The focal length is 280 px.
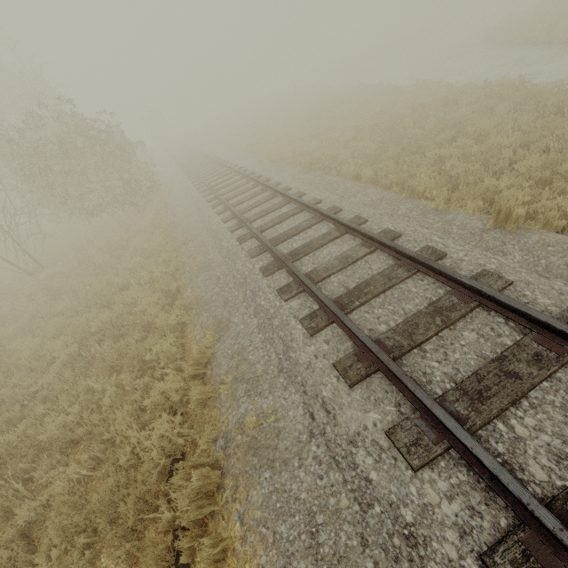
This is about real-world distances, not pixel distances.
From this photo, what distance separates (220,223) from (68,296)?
237 inches

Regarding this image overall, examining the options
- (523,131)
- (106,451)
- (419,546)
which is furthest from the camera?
(523,131)

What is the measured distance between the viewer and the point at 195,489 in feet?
10.9

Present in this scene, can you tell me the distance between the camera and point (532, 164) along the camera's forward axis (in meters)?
6.02

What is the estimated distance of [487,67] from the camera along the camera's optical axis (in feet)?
54.2

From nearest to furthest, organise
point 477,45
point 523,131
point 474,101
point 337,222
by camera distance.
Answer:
point 337,222 → point 523,131 → point 474,101 → point 477,45

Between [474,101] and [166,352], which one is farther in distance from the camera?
[474,101]

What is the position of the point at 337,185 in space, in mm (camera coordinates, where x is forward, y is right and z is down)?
(8562, 1619, -2957)

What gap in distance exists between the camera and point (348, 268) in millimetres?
5031

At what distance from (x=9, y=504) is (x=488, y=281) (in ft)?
24.1

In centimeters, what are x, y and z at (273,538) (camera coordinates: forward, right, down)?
(261, -9, 233)

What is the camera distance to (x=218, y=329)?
5.18 m

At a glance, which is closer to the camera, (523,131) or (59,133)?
(523,131)

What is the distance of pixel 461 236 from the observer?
16.1ft

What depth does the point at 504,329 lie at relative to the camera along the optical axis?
3213 millimetres

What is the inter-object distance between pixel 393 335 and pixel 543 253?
258 centimetres

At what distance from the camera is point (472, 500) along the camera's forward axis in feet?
7.32

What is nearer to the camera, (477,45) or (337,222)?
(337,222)

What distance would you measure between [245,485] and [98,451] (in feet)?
8.86

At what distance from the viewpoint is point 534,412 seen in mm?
2529

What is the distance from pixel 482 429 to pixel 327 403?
1.47 m
